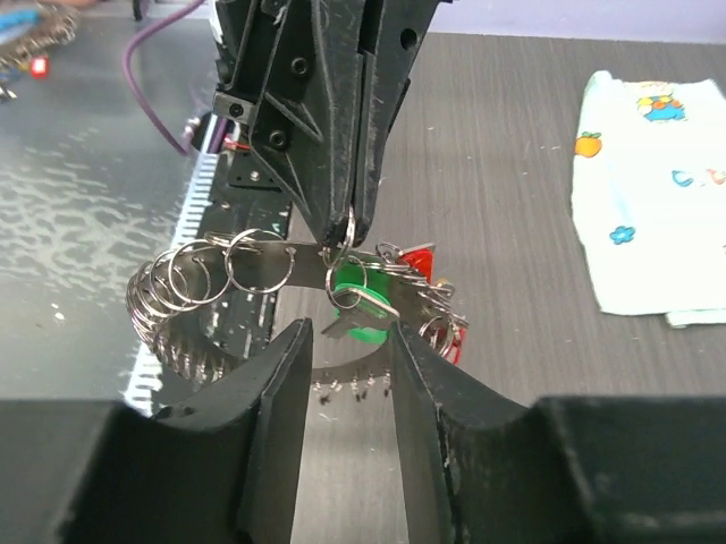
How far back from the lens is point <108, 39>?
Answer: Roughly 0.692 metres from the viewpoint.
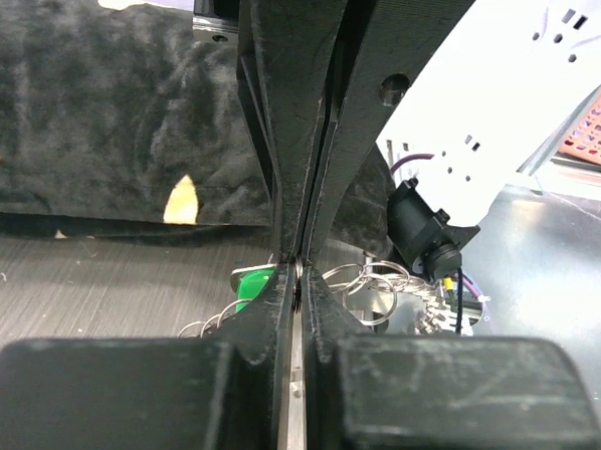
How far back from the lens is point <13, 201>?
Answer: Roughly 0.359 metres from the viewpoint.
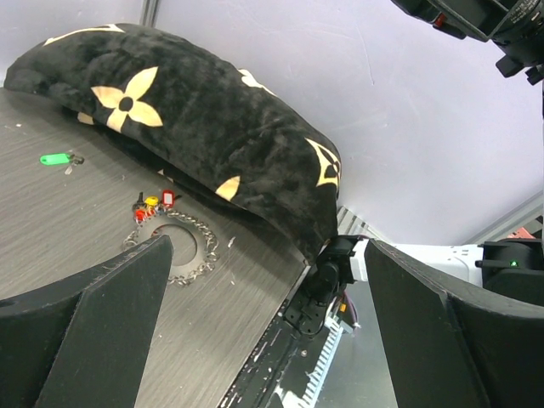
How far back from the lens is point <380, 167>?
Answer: Roughly 0.822 metres from the viewpoint.
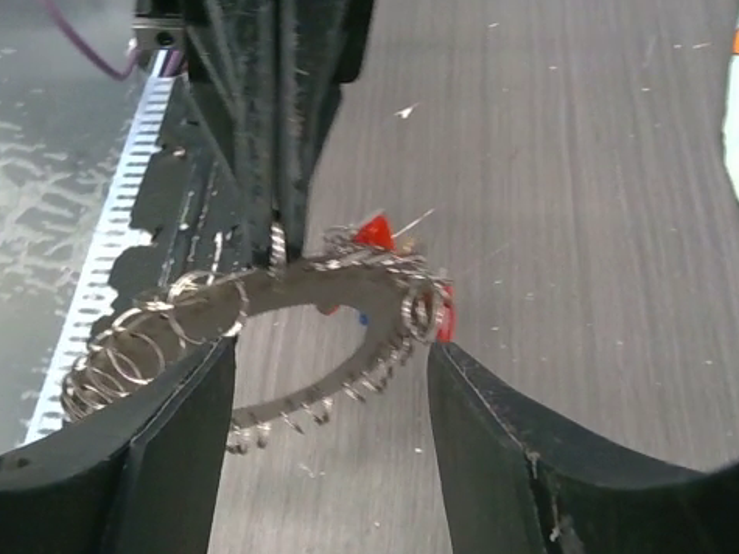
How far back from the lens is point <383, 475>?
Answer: Roughly 0.369 metres from the viewpoint.
